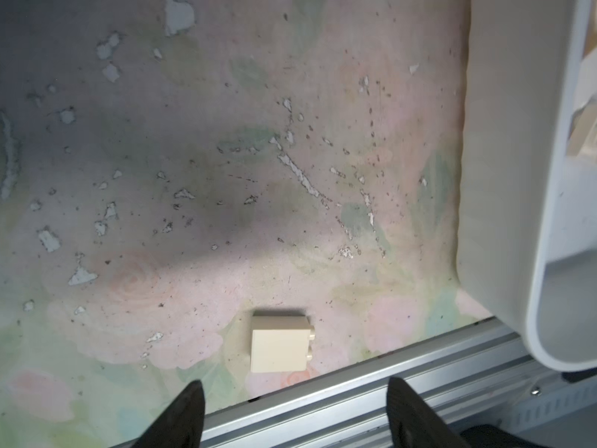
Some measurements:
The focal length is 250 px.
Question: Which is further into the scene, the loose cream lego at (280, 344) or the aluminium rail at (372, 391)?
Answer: The aluminium rail

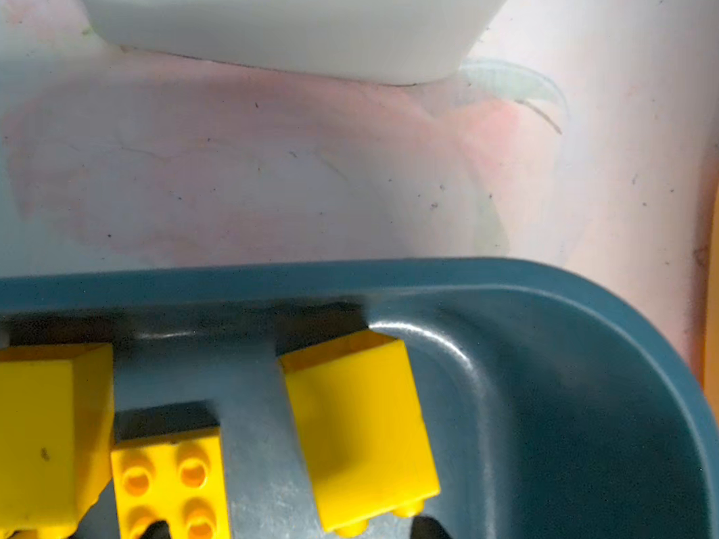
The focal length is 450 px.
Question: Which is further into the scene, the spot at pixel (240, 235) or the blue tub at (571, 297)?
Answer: The spot at pixel (240, 235)

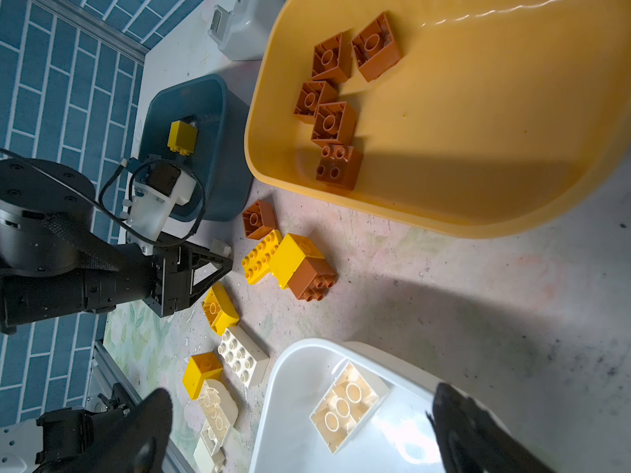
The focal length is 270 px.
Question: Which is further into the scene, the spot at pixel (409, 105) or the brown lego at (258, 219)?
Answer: The brown lego at (258, 219)

